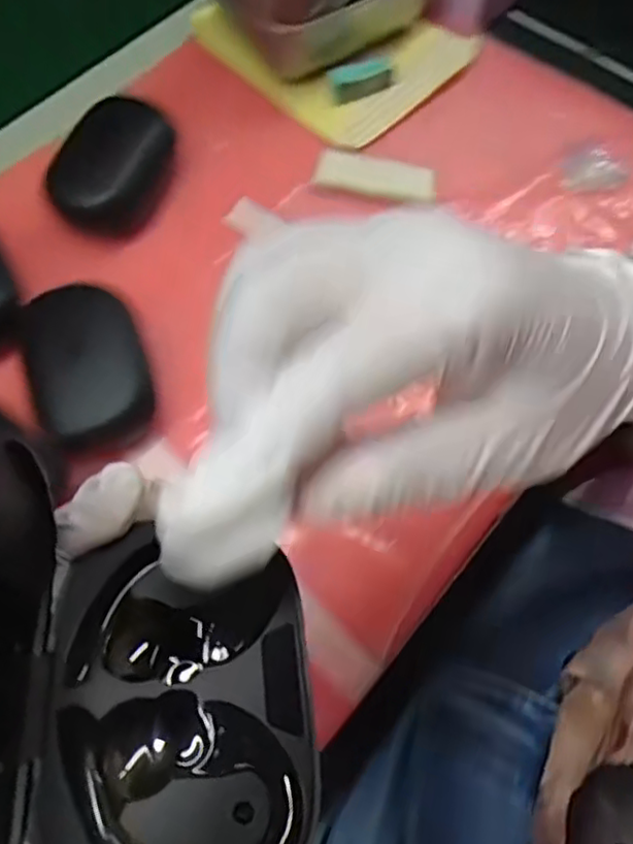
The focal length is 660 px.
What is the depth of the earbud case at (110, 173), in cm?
36.6
